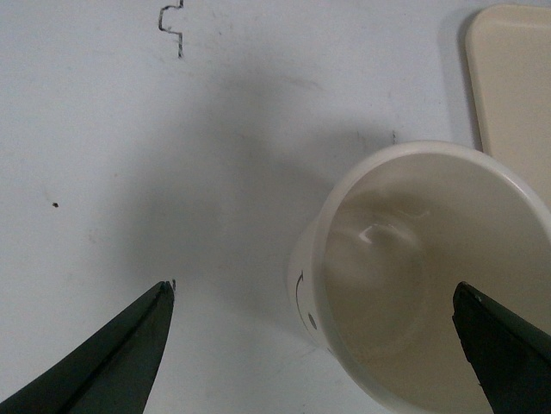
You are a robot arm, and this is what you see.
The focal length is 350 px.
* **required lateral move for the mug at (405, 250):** right
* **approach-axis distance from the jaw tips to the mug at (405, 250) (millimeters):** 84
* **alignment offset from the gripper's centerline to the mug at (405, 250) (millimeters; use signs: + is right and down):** [67, 49]
